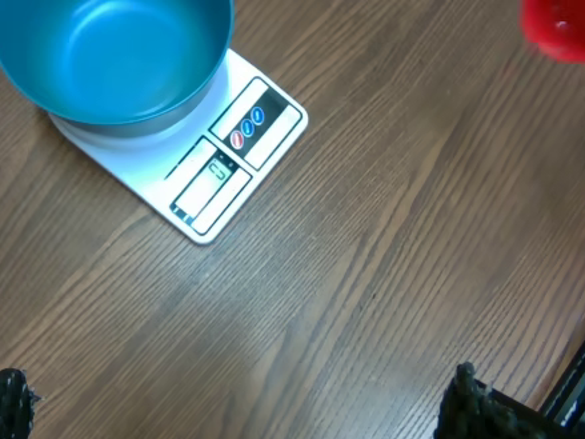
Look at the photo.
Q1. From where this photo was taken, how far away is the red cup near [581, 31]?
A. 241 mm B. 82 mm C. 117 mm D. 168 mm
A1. A.

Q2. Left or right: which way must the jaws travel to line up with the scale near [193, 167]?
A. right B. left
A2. B.

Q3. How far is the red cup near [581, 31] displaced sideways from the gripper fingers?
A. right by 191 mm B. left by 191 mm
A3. A.

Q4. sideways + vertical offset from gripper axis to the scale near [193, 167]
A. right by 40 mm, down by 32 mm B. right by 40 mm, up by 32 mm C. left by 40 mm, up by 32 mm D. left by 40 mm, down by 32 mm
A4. D.

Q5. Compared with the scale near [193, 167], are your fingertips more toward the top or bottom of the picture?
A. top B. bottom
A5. B.

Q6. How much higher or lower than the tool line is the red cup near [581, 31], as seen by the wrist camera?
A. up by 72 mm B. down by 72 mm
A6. A.

